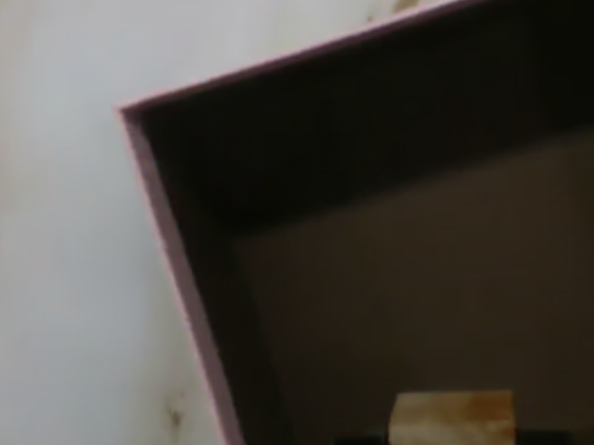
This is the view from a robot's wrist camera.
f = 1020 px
Input: Please tell me the depth of the point at 84,120 as seen from the camera. (Unit: m) Answer in a sentence.
Output: Relative to the camera, the point at 84,120 sits at a depth of 0.359m.
Input: Can you tell me whether the point at 579,242 or the point at 418,432 is closer to the camera? Answer in a sentence.
Output: Measured from the camera, the closer of the point at 579,242 and the point at 418,432 is the point at 418,432.
Input: How much distance separates the camera from the point at 193,73? (Unit: m) Answer in a sentence.
Output: The scene depth at the point at 193,73 is 0.352m.
Input: Estimate how far from the lens the point at 136,19 is. (Unit: m) Answer in a sentence.
Output: The point at 136,19 sits 0.354m from the camera.
Input: how far is the point at 136,19 from the point at 418,432 in real life
(Unit: m) Answer in a sentence.
Output: The direct distance between the point at 418,432 and the point at 136,19 works out to 0.240m.
Input: Quick one: depth of the point at 371,16? (Unit: m) Answer in a sentence.
Output: From the viewpoint of this photo, the point at 371,16 is 0.340m away.
Input: how far away is the point at 217,188 from the camera in this shot
(Unit: m) Answer in a sentence.
Output: The camera sees the point at 217,188 at a depth of 0.349m.
